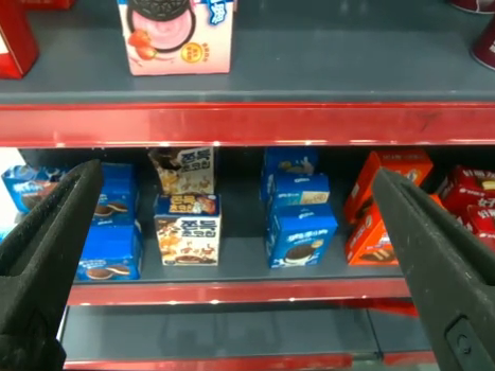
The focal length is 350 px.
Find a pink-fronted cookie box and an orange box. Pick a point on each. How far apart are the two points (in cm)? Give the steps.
Pink-fronted cookie box: at (178, 31), depth ≈ 29.8 cm
Orange box: at (408, 162), depth ≈ 59.7 cm
Difference across the image ≈ 38.2 cm
Depth difference = 59.7 - 29.8 = 29.9 cm
Distance = √(difference across the image² + depth difference²) = √(38.2² + 29.9²) = 48.5 cm
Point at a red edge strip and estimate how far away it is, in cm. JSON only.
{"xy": [333, 360], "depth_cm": 97.5}
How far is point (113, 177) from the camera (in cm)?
66.4
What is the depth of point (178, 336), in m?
0.963
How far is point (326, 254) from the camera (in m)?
0.685
